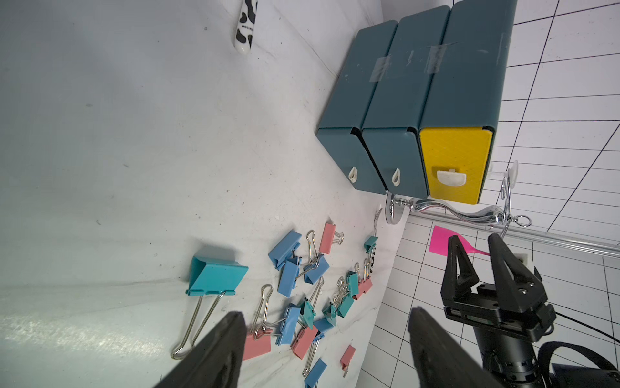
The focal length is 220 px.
Prompt: Between saying the teal binder clip at column 216, row 276 is on the photo's right and saying it is on the photo's left, which is accurate, the first or the second? Answer in JSON.
Response: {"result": "the second"}

Prompt: If the photo is cropped starting at the upper edge, would the cow-pattern handle at column 244, row 34 be removed before the blue clip at column 287, row 245? Answer in JSON.
Response: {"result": "yes"}

Prompt: If you index the photo as a matrix with rows counted from the top, does the cow-pattern handle at column 244, row 34 sit in a later row than the teal binder clip at column 216, row 276? Answer in JSON.
Response: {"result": "no"}

Prompt: Which side, right or left, should the arm veer to deliberately nudge the teal binder clip at column 216, row 276? Answer in JSON.
Response: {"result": "left"}

